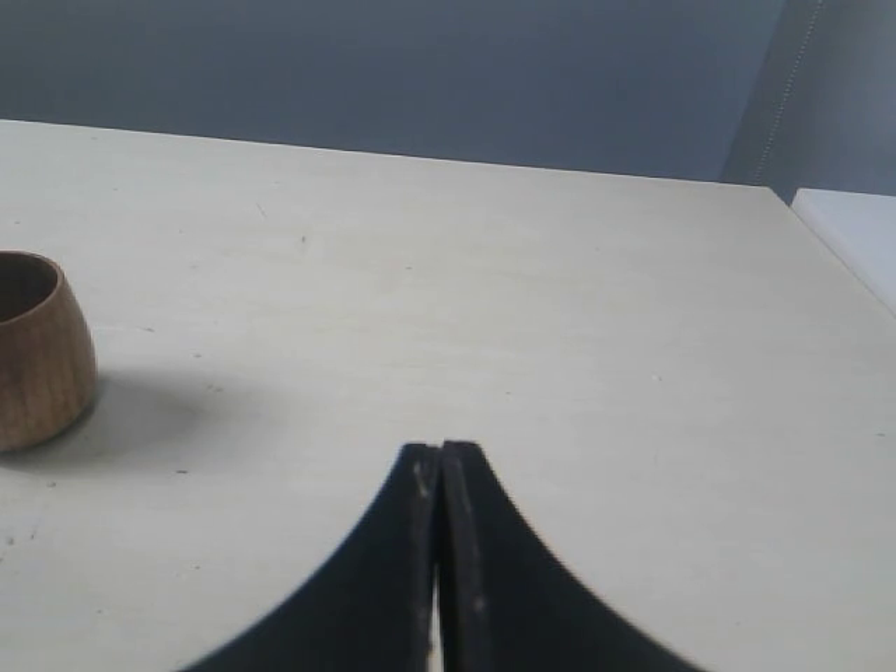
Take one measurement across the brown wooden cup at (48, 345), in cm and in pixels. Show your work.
Real size ≈ 8.4 cm
Edge pixels: (48, 259), (48, 440)
Apparent size = 440 - 259 = 181 px
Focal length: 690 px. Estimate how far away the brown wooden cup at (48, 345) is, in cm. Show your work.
Distance = focal length * real size / apparent size = 690 * 8.4 / 181 = 32.0 cm
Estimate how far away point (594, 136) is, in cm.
93.1
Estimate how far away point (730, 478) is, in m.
0.363
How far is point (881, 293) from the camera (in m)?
0.538
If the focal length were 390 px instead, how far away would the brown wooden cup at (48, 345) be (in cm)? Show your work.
Distance = focal length * real size / apparent size = 390 * 8.4 / 181 = 18.1 cm
